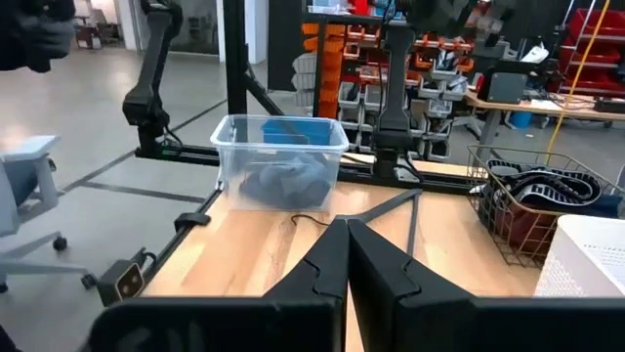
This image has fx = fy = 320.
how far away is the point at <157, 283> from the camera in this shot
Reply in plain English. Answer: Roughly 454 mm.
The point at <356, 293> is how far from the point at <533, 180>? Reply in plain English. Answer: The distance is about 602 mm.
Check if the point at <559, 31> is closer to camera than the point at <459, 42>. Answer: No
